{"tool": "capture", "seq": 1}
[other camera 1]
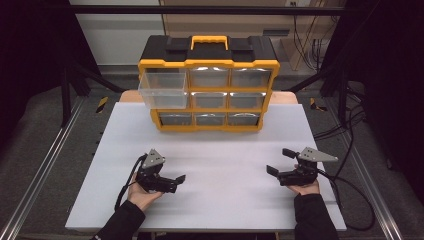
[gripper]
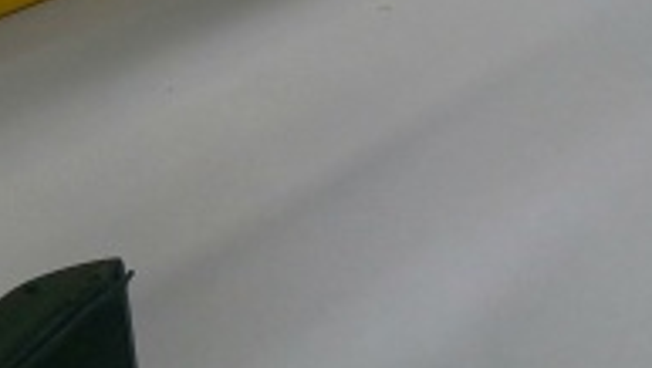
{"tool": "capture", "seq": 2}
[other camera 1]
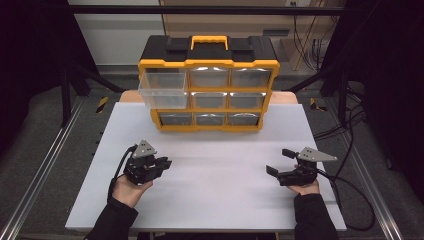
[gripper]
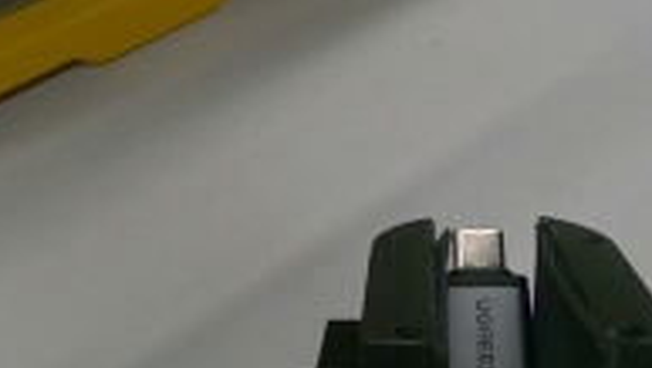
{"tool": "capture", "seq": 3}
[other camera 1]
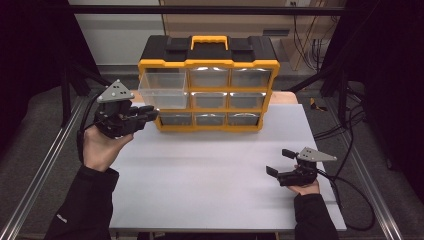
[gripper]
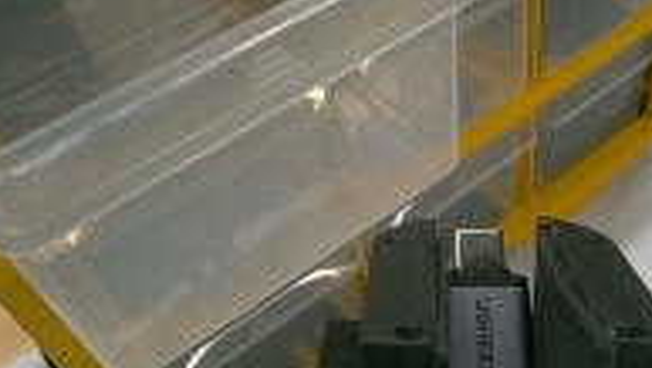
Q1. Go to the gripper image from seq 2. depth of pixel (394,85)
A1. The photo places pixel (394,85) at a depth of 26.3 centimetres.

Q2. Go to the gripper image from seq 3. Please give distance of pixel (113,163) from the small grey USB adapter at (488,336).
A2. Going straight from pixel (113,163) to the small grey USB adapter at (488,336) covers 7.3 centimetres.

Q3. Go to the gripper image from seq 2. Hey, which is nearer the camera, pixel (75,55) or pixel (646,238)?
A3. For pixel (75,55) versus pixel (646,238), closer to the camera is pixel (646,238).

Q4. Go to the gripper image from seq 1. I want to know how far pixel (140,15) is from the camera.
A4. Pixel (140,15) has a depth from the camera of 23.4 centimetres.

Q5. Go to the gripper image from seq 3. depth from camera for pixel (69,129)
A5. Pixel (69,129) lies at roughly 12.9 centimetres from the camera.

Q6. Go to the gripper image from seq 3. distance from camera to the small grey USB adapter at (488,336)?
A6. Along the camera's viewing axis, the small grey USB adapter at (488,336) is 9.3 centimetres out.

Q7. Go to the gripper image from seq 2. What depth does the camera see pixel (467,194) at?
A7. Pixel (467,194) appears at a camera distance of 23.5 centimetres.

